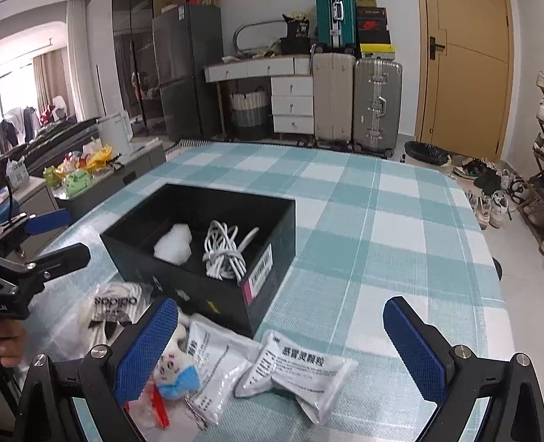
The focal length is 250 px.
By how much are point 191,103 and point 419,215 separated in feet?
7.527

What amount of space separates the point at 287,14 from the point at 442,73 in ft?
4.532

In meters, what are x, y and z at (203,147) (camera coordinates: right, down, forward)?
(-0.190, -0.205, 0.661)

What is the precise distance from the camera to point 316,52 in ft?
5.017

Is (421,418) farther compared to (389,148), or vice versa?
(389,148)

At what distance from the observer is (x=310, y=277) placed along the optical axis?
257 mm

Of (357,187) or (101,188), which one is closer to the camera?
(357,187)

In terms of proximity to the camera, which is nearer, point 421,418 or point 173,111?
point 421,418

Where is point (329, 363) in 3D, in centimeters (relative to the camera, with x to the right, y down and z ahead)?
(4.4, 11.2, 17.1)

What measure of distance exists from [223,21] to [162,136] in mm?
1479

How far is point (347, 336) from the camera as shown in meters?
0.194

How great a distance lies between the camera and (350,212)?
1.157ft

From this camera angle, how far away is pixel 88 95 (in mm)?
2440

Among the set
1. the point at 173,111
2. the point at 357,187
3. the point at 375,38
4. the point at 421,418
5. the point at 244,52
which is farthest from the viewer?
the point at 173,111

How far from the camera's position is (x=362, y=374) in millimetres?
163

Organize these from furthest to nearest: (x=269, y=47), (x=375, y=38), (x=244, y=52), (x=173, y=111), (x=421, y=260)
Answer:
(x=173, y=111), (x=244, y=52), (x=269, y=47), (x=375, y=38), (x=421, y=260)

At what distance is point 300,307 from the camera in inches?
8.89

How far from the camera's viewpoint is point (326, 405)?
133mm

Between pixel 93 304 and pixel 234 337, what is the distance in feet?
0.438

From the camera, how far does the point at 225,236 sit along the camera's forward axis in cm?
25.1

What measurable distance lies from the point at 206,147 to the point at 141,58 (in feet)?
8.185

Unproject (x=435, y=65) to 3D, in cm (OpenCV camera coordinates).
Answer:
(135.8, -134.0, 147.1)

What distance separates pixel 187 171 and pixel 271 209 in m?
0.342
